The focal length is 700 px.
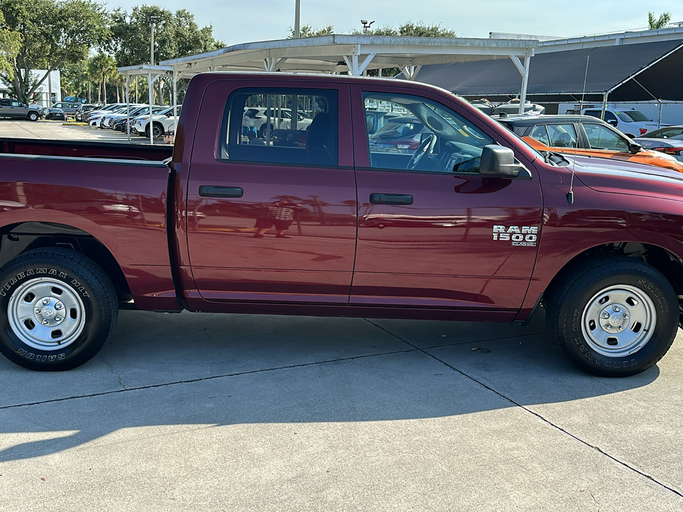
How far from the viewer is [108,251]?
4.55 meters

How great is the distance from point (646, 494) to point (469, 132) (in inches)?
92.5

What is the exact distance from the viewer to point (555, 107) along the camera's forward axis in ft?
106

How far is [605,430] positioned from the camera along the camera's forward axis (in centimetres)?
402

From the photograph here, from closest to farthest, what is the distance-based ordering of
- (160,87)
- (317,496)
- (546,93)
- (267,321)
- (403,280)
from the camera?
1. (317,496)
2. (403,280)
3. (267,321)
4. (546,93)
5. (160,87)

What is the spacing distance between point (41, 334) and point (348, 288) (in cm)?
205

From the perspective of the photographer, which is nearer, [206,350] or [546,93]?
[206,350]

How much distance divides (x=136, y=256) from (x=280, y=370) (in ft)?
4.00

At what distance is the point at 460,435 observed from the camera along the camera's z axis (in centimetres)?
387

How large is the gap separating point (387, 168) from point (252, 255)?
102cm

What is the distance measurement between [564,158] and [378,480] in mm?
2871

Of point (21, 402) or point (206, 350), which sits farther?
point (206, 350)

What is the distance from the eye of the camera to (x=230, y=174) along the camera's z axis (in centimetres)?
433

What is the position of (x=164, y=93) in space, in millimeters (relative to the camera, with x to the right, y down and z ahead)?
(-20097, -18547, 78569)

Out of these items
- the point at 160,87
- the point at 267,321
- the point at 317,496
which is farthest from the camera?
the point at 160,87

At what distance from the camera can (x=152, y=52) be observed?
38.0 metres

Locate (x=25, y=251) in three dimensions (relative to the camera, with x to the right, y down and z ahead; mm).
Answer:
(-2113, -32, 4581)

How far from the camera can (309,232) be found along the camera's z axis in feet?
14.4

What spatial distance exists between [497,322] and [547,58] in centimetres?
2581

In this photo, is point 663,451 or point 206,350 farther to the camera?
point 206,350

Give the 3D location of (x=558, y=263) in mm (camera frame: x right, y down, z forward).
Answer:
(1393, 49, 4570)

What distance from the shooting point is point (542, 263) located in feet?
14.9

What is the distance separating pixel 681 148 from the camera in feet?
53.6
